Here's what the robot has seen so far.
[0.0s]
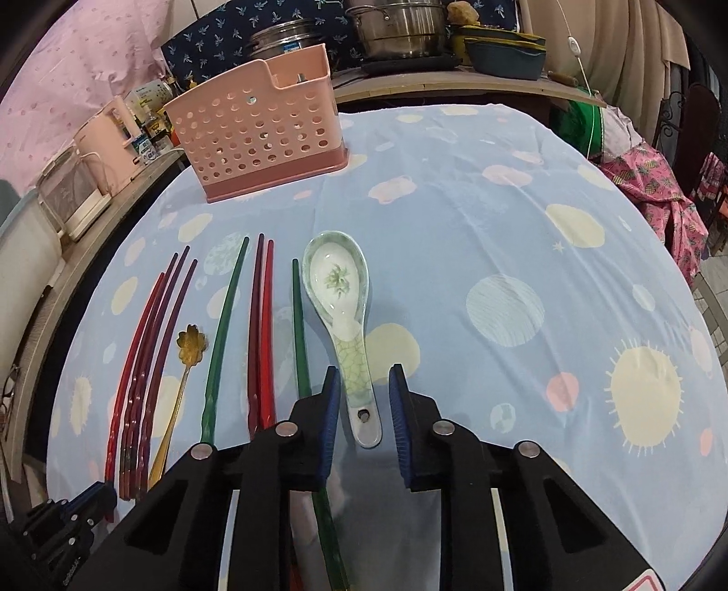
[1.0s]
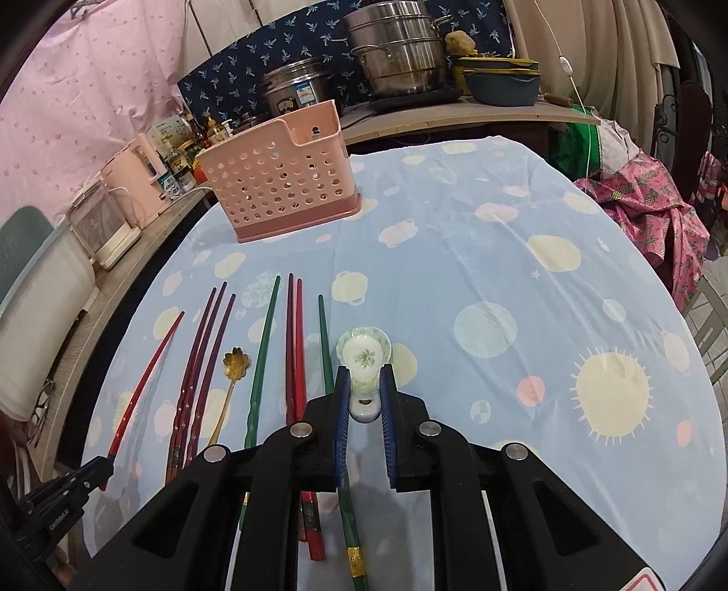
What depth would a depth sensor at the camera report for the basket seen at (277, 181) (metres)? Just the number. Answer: 0.308
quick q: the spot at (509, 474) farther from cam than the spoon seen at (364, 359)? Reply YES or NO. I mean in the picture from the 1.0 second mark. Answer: NO
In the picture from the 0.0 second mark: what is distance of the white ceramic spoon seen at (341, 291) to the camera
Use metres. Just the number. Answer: 0.161
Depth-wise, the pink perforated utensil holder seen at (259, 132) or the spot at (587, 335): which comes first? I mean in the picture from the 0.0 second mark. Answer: spot at (587, 335)
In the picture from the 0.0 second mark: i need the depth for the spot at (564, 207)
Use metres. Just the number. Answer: 0.184
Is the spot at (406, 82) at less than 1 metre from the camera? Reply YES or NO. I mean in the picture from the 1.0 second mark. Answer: YES
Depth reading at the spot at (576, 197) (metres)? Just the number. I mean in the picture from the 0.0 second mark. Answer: 0.190
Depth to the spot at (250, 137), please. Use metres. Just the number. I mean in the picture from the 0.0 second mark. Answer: 0.240
